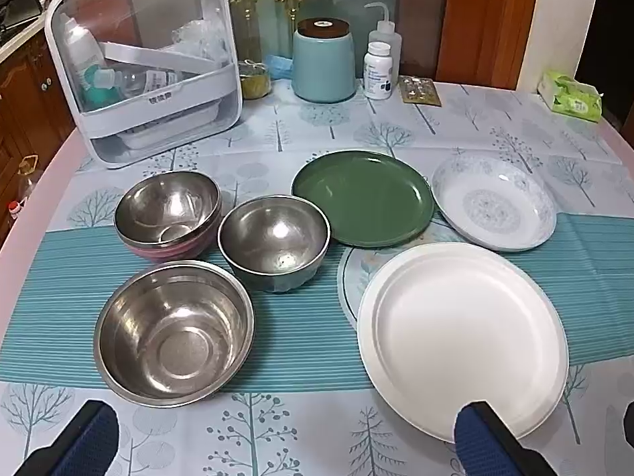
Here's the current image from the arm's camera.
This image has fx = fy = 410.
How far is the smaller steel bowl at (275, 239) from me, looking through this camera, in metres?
0.432

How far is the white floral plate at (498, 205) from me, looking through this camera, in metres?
0.492

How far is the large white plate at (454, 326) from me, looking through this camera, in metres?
0.392

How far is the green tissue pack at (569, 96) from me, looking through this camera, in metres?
0.629

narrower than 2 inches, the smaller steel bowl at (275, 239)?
no

